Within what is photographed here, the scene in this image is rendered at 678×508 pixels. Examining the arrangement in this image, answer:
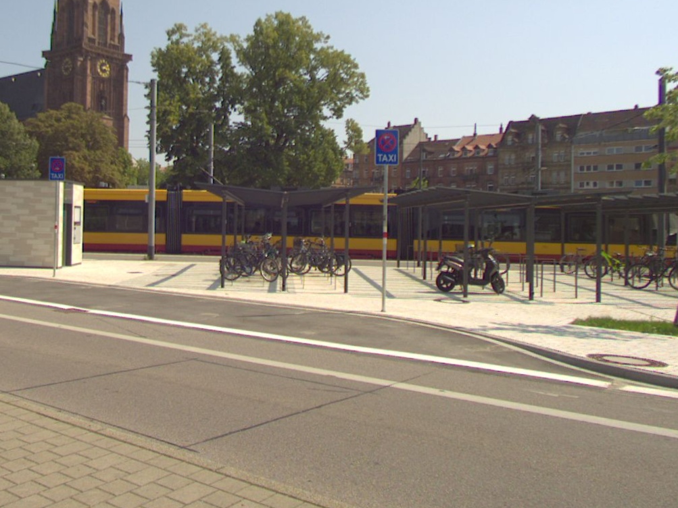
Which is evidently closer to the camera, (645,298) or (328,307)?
(328,307)

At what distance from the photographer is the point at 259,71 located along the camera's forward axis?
60545 millimetres

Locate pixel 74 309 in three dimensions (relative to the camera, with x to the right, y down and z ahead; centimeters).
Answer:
(-474, 100, 1164)

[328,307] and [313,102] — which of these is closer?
[328,307]

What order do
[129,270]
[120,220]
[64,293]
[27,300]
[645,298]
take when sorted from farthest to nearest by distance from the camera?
1. [120,220]
2. [129,270]
3. [645,298]
4. [64,293]
5. [27,300]

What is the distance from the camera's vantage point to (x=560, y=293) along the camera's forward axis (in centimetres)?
1875

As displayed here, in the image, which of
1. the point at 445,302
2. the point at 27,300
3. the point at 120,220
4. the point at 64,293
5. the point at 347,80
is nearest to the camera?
the point at 27,300

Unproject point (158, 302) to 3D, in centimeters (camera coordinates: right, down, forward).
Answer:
(-353, 94, 1292)

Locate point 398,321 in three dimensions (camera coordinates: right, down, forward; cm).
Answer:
(89, 103, 1122)

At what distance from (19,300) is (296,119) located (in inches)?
1876

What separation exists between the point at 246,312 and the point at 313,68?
5228 centimetres

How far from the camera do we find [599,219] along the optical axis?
17.0 m

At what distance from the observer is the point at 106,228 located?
3160cm

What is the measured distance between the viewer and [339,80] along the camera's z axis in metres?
59.4

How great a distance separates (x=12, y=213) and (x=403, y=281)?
12.4 metres

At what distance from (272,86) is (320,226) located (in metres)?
39.4

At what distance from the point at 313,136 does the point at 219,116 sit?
9.37m

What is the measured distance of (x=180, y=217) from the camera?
32225 mm

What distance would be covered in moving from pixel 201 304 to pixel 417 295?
612 centimetres

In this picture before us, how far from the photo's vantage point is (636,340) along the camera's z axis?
10.5 meters

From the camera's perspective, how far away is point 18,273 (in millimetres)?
18682

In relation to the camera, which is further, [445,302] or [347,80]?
[347,80]

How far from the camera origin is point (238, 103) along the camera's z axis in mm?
61222
